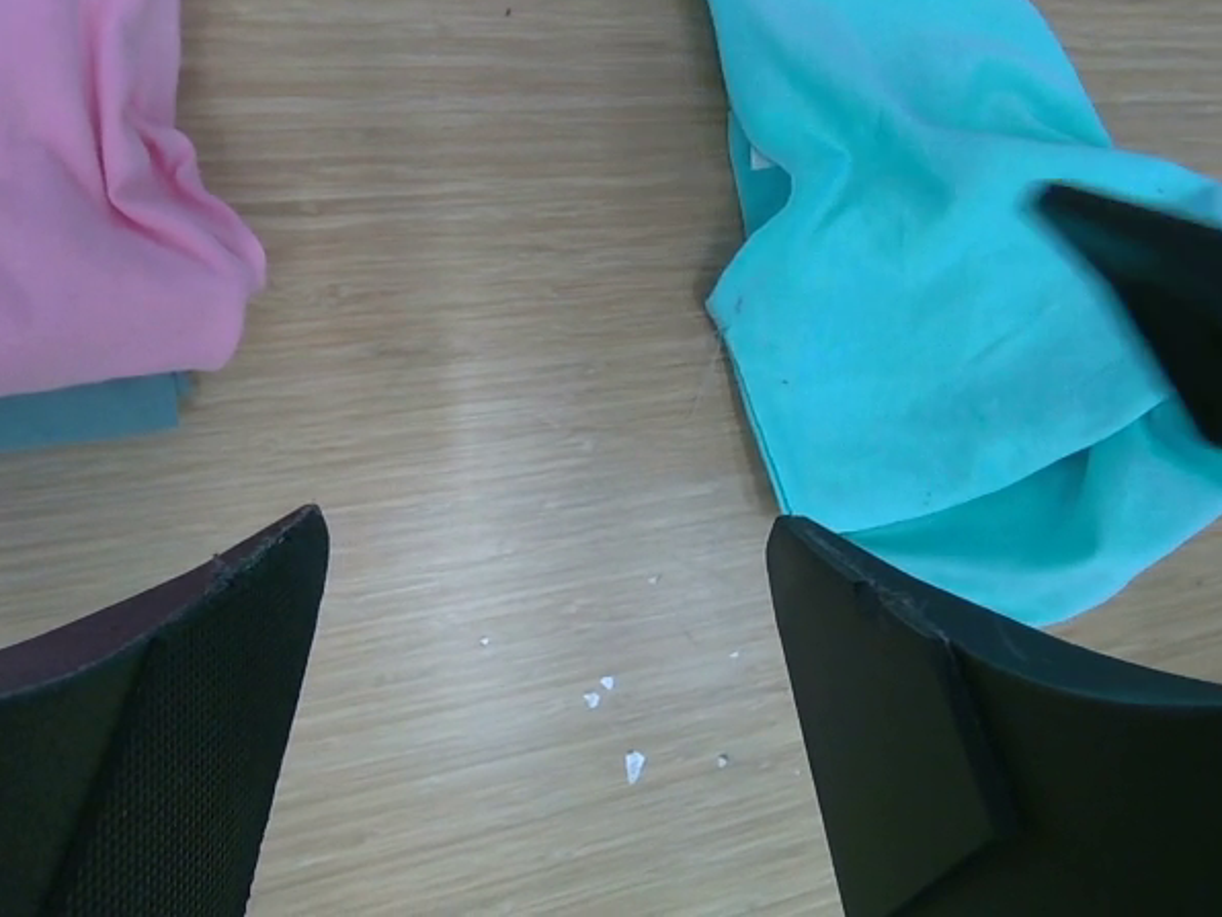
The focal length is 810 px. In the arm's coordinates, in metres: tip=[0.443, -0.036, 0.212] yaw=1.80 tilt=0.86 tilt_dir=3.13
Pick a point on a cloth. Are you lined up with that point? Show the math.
Cloth: at (954, 399)
Where the gripper would land, going straight down: (429, 449)
Gap right in the picture: about 0.241 m
Gap up in the picture: about 0.022 m
Picture right, in the arm's axes = (cos(yaw), sin(yaw)) = (cos(1.80), sin(1.80)) = (-0.227, 0.974)
Picture up, in the arm's axes = (-sin(yaw), cos(yaw)) = (-0.974, -0.227)
Move = gap right * picture right + gap up * picture up = 0.241 * (-0.227, 0.974) + 0.022 * (-0.974, -0.227) = (-0.076, 0.230) m
New position = tip + move = (0.443, -0.036) + (-0.076, 0.230) = (0.367, 0.194) m
Distance to move = sqrt((-0.076)^2 + 0.230^2) = 0.242 m
Lined up (within 0.02 m)? 0.242 >= 0.02, so no
